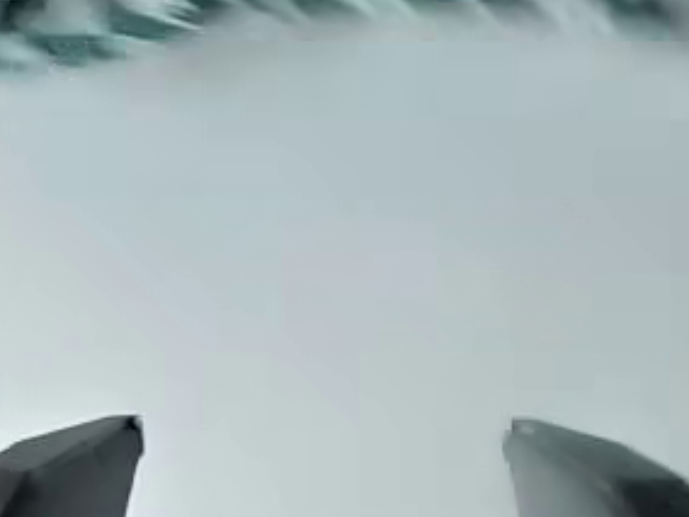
(1) Taking depth into account, what's the distance between the surface at (x=554, y=442) and the surface at (x=197, y=8), in inches? Tell me briefly.
Solution: Around 6.0 inches, point to point.
(2) Taking depth into account, what's the distance between the surface at (x=564, y=469) and the surface at (x=69, y=438), in inches? Tell me briefly.
Solution: Around 2.1 inches, point to point.
(3) what depth is the surface at (x=554, y=442) at
I need it in inches. Tell me briefly.
Solution: I'd say 3.4 inches.
(4) Tell me the distance from the camera to the surface at (x=564, y=469). I need it in inches. Tell me briefly.
Solution: Approximately 3.1 inches.
(5) Find the distance between the surface at (x=69, y=438) and the camera. I need it in inches. Tell me briefly.
Solution: About 3.1 inches.
